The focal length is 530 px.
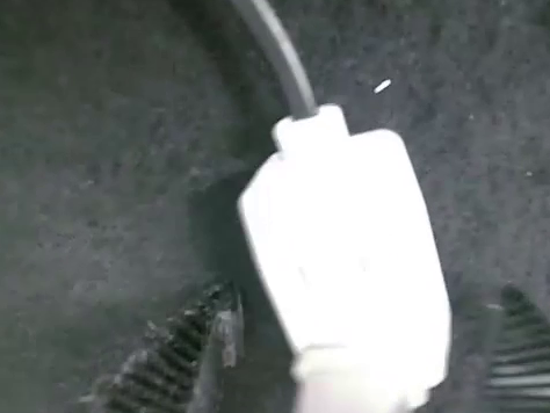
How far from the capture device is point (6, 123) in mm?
103

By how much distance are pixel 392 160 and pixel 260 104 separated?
2.8cm

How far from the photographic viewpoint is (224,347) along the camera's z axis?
11.4 centimetres

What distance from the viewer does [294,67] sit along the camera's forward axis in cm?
9.6

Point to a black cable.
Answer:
(260, 26)

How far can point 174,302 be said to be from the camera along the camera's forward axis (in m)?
0.121

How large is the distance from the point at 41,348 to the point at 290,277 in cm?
6.5

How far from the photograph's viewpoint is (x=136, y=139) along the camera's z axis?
106 millimetres

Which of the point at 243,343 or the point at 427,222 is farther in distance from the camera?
the point at 243,343

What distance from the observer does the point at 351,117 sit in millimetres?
107

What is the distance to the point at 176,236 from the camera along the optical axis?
0.378ft

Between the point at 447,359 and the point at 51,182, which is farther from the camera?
the point at 447,359

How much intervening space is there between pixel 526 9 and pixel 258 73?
5.3 centimetres

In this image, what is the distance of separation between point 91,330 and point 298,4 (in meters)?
0.085

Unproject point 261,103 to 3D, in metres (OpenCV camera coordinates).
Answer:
(-0.003, -0.020, 0.105)

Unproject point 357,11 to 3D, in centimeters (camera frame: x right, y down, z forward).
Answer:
(1.6, -3.7, 10.0)

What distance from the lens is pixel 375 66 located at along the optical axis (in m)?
0.104
